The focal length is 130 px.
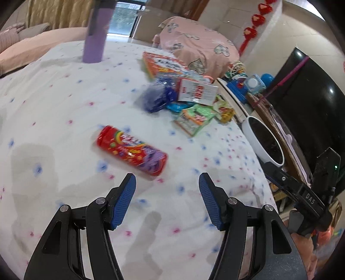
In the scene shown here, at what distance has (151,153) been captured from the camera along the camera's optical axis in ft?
0.514

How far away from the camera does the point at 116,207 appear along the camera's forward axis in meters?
0.069

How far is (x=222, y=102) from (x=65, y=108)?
1.165ft

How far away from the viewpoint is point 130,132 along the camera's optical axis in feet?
0.646

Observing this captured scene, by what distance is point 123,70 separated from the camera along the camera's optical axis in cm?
29.8

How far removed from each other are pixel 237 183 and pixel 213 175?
0.199ft

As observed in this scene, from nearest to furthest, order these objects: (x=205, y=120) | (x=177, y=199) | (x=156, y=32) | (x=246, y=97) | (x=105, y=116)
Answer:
(x=177, y=199), (x=105, y=116), (x=205, y=120), (x=246, y=97), (x=156, y=32)

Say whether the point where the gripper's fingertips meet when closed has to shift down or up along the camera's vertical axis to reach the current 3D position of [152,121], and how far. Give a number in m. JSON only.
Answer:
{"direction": "up", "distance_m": 0.069}

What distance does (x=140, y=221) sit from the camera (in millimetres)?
125

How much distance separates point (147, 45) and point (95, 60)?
300.1 centimetres

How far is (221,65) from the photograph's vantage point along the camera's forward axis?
4.137ft

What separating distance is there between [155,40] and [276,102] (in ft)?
7.059

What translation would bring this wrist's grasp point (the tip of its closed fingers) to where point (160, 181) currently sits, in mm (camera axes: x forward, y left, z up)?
(36, 8, -17)

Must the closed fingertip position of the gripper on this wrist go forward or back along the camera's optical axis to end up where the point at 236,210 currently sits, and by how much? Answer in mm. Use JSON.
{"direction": "back", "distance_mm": 71}

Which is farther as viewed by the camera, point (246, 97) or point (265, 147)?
point (246, 97)

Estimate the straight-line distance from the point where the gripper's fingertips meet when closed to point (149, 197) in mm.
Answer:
42

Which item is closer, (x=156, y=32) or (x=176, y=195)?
(x=176, y=195)

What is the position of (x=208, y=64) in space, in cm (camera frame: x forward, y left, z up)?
(126.4, -47.2, 86.7)

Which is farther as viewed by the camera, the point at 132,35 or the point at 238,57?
the point at 132,35

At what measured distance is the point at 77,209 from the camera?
6.4 cm

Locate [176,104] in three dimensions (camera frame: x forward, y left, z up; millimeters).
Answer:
(261, -21, 74)

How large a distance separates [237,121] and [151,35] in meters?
3.073

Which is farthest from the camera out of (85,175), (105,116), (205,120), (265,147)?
(265,147)

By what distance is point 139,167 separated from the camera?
156 millimetres

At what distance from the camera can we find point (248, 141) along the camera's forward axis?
31.6 cm

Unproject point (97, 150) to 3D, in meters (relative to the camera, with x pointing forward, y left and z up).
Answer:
(0.158, 0.090, -0.012)

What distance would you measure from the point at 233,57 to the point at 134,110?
5.286 ft
